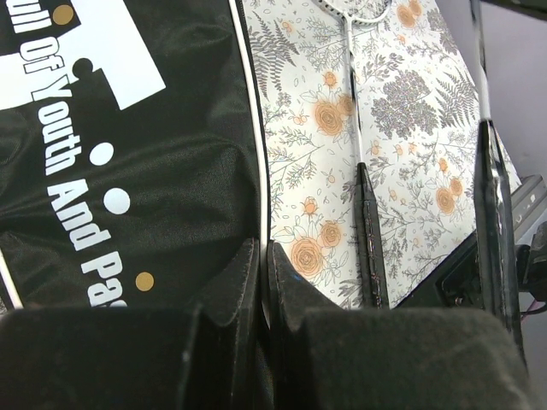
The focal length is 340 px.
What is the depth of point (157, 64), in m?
0.169
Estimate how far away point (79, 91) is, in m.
0.167
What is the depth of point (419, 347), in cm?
3.2
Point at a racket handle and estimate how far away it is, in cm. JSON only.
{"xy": [367, 221], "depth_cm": 37.3}
